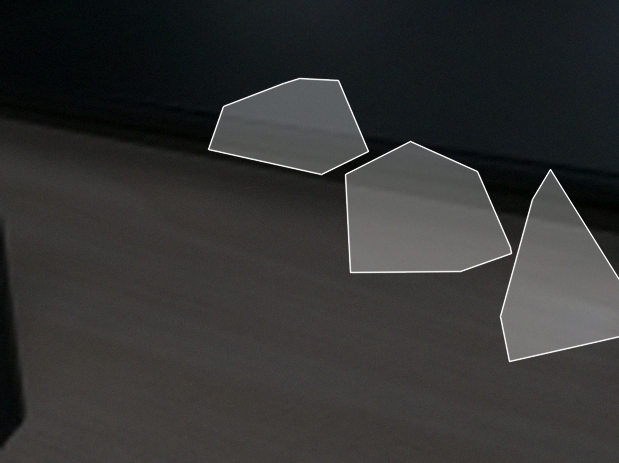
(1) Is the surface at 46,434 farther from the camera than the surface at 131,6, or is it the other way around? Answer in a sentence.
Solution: Comparing how far the surface at 46,434 and the surface at 131,6 are from the camera, the farther is the surface at 131,6.
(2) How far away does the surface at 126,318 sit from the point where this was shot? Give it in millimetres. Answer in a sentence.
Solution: From the viewpoint of this photo, the surface at 126,318 is 273 millimetres away.
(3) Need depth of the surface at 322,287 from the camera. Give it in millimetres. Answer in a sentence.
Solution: The surface at 322,287 appears at a camera distance of 279 millimetres.
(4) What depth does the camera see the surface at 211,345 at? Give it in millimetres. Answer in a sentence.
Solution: The estimated depth of the surface at 211,345 from the camera is 260 millimetres.
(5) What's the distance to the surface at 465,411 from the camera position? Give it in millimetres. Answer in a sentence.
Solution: The z-distance from the camera to the surface at 465,411 is 229 millimetres.
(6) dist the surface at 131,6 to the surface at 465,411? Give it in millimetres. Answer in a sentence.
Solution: The distance separating the surface at 131,6 and the surface at 465,411 is roughly 340 millimetres.
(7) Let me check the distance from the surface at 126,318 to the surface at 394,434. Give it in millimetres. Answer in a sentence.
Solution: A straight line from the surface at 126,318 to the surface at 394,434 would be 88 millimetres long.
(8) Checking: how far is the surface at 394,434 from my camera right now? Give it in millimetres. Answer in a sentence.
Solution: The z-distance from the camera to the surface at 394,434 is 225 millimetres.
